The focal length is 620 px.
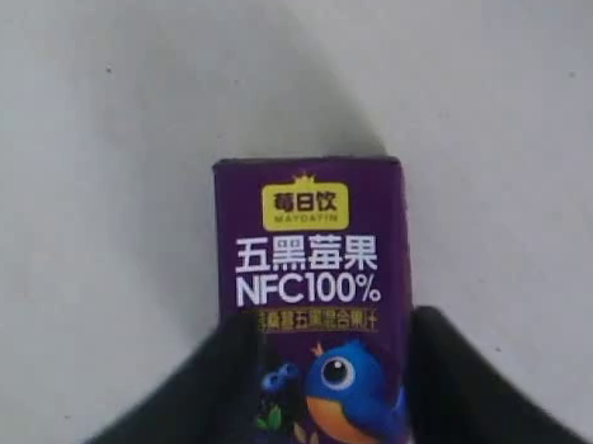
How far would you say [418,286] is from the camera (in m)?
0.197

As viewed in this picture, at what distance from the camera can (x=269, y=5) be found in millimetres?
191

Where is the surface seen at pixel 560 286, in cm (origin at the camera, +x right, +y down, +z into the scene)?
(8.2, 2.0, 19.1)

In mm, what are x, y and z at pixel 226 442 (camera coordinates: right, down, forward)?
(-8, 25, 75)

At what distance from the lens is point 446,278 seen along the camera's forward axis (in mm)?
195

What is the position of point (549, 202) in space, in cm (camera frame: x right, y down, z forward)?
(7.8, -0.6, 18.9)

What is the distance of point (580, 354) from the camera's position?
193 millimetres

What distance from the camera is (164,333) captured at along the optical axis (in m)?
0.208

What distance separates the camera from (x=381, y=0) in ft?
0.615

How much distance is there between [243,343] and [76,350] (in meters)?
0.129

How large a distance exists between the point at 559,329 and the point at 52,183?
0.544 feet

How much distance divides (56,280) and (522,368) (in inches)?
5.93

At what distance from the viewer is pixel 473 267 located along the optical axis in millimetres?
194

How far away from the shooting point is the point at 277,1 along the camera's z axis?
19.1cm

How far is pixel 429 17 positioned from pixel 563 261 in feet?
0.282

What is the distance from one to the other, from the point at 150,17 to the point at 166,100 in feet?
0.086

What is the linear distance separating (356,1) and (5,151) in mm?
120

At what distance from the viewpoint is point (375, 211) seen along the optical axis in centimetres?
12.4
